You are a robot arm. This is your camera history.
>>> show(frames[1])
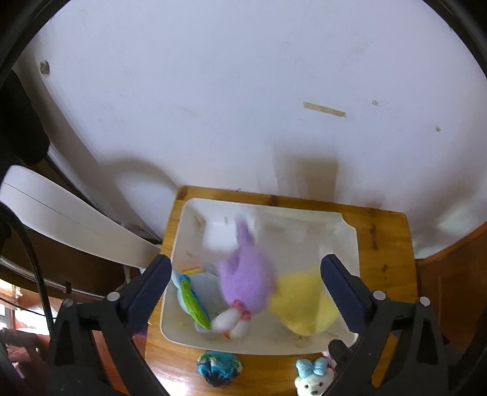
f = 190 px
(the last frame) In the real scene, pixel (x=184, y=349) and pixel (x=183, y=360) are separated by 2.5 centimeters, point to point.
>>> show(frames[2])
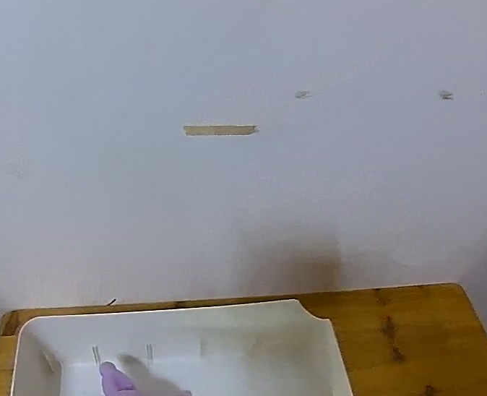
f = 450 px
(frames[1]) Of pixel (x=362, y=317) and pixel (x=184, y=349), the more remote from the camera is pixel (x=184, y=349).
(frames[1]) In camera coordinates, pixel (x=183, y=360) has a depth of 25.5 centimeters.
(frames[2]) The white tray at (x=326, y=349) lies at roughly 44.4 centimeters from the camera.
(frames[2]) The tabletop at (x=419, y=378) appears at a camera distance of 46.1 centimeters.
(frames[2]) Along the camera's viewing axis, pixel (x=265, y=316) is 46.7 centimeters out.
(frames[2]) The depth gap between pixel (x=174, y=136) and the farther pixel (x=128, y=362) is 5.9 centimeters.
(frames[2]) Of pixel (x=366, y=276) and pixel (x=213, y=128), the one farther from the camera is pixel (x=366, y=276).
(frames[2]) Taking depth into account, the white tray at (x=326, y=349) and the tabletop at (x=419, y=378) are 13.3 centimeters apart.
